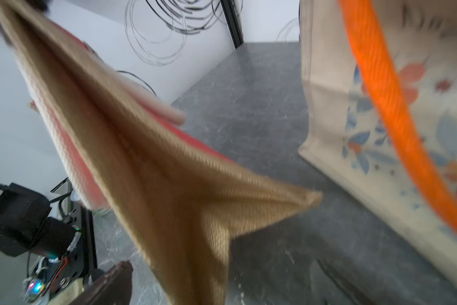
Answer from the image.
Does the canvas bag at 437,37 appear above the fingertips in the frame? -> yes
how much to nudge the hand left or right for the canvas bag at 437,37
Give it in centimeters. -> 13.5 right
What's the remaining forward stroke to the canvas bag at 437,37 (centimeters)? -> 7.6
